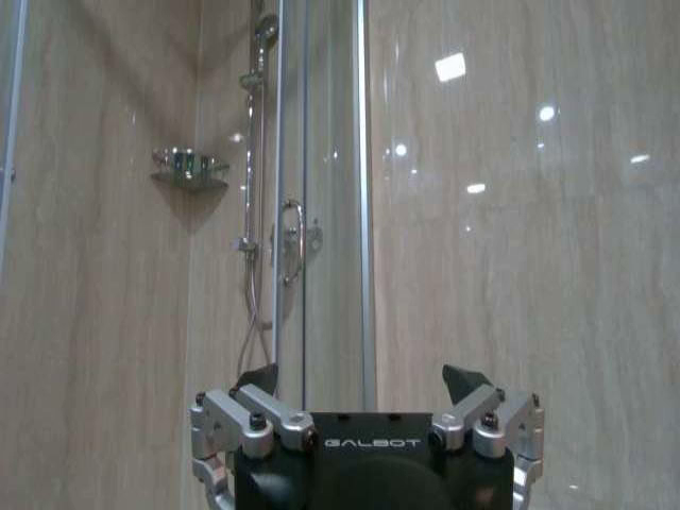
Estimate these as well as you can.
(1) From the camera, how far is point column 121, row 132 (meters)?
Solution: about 1.259 meters
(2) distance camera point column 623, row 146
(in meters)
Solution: about 0.871 meters
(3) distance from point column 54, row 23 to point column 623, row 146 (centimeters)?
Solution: about 166.8 centimeters
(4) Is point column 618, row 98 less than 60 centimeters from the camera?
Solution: no
